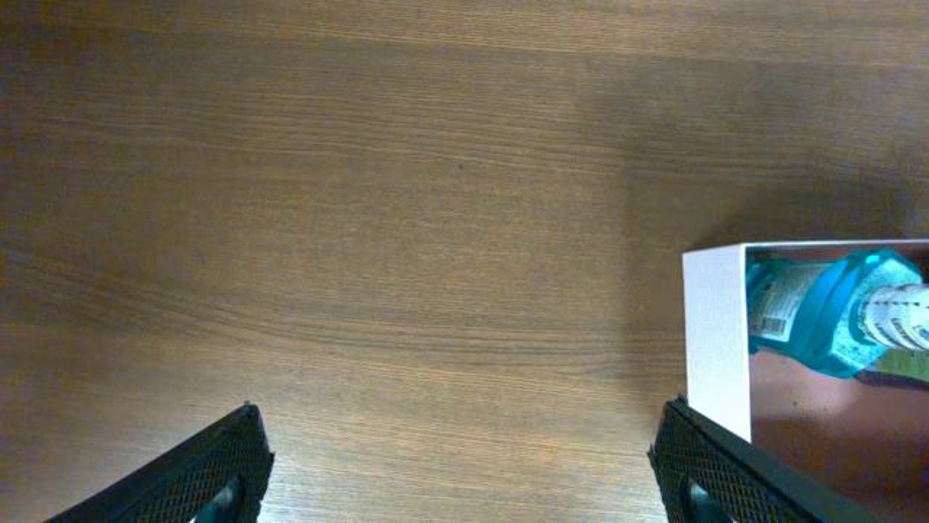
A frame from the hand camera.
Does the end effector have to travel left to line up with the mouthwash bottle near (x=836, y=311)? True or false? False.
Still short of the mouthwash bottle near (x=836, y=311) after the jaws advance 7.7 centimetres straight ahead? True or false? True.
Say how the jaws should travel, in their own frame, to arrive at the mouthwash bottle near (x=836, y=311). Right by 20.7 centimetres, down by 6.7 centimetres, forward by 15.2 centimetres.
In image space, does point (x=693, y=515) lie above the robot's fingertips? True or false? False.
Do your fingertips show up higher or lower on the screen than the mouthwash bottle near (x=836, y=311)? Lower.
